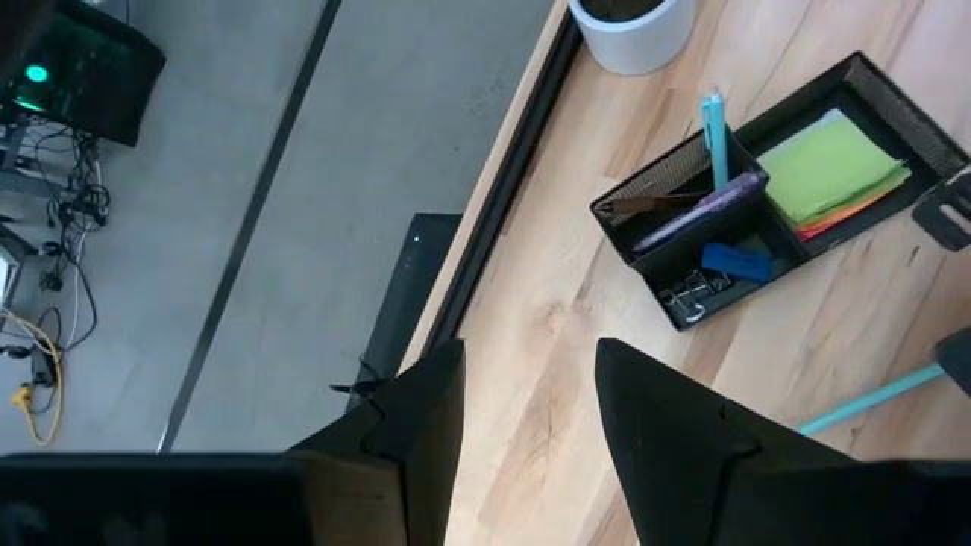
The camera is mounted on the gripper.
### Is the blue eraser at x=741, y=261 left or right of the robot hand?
Right.

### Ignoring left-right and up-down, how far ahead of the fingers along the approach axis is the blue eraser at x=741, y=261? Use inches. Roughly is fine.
The blue eraser at x=741, y=261: 10 inches.

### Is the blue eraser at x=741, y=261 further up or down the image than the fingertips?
The blue eraser at x=741, y=261 is further up in the image.

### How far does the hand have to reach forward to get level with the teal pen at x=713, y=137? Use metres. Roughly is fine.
Approximately 0.23 metres.

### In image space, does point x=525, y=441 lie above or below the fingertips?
Point x=525, y=441 appears below the fingertips in the picture.

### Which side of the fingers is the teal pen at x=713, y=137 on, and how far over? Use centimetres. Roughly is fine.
For the teal pen at x=713, y=137: 14 centimetres right.

